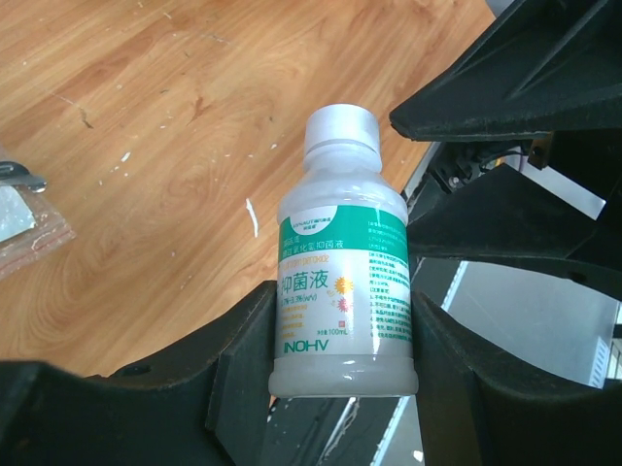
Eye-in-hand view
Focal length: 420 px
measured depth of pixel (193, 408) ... 6.4 cm.
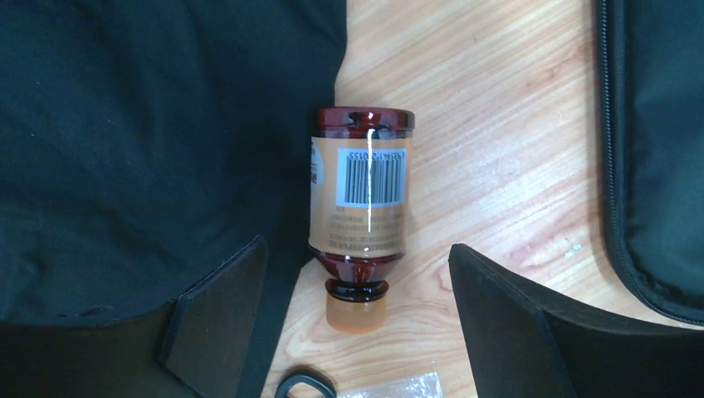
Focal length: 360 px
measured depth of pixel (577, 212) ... 18.4 cm.
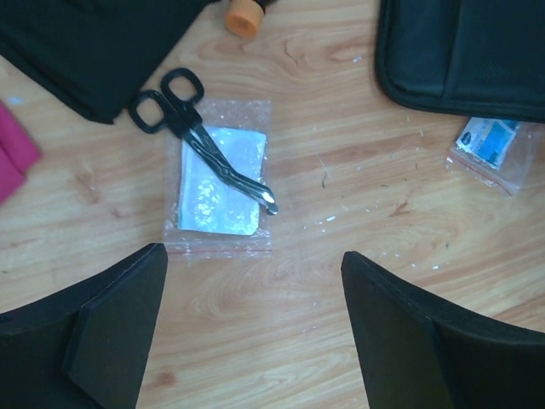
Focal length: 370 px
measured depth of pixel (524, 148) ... 40.8 cm.
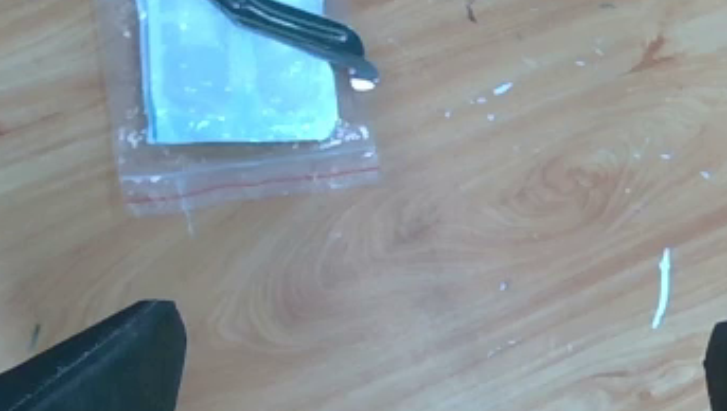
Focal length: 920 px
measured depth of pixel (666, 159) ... 38.2 cm.
